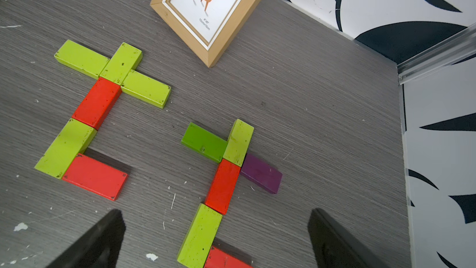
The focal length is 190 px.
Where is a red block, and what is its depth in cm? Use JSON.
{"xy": [89, 174], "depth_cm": 21.6}
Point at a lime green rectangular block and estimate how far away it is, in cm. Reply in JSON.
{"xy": [194, 249], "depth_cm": 21.7}
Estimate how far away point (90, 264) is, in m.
0.070
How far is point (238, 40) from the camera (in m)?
0.355
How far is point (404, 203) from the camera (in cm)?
32.5
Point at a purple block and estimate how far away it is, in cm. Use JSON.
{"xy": [257, 171], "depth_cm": 26.7}
